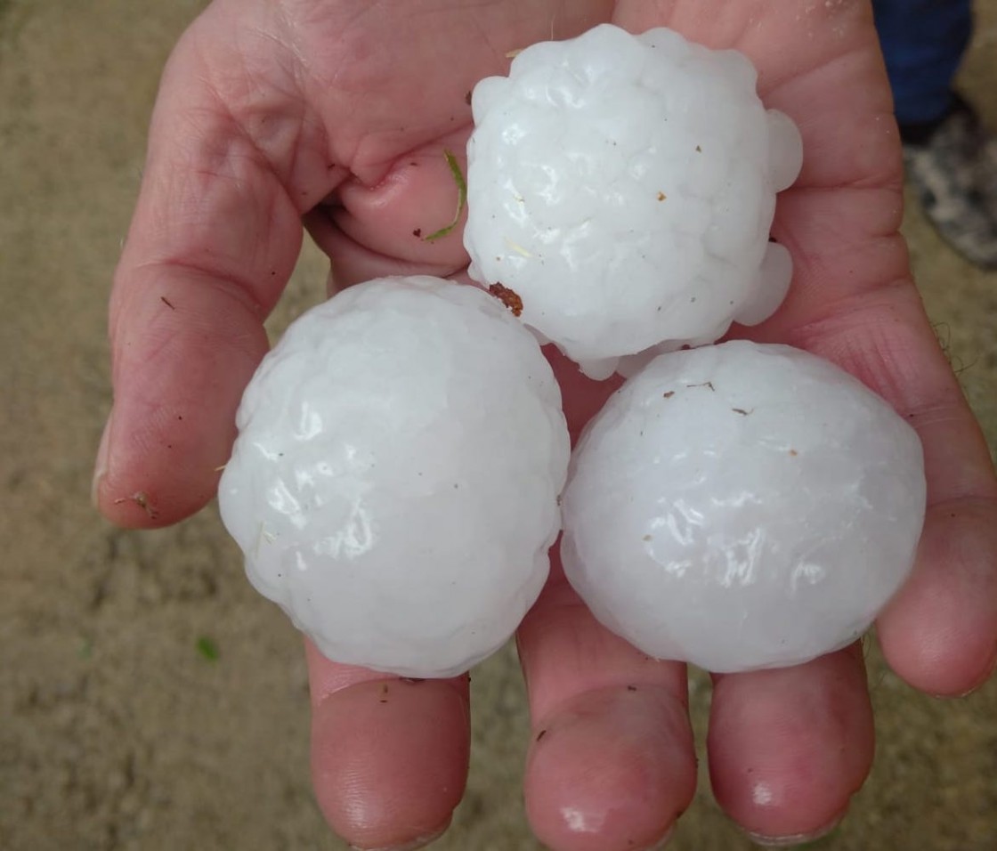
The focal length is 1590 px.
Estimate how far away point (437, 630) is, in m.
0.198
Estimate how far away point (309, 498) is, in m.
0.196
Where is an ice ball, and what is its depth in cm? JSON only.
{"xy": [401, 474], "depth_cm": 19.4}
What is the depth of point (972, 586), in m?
0.199
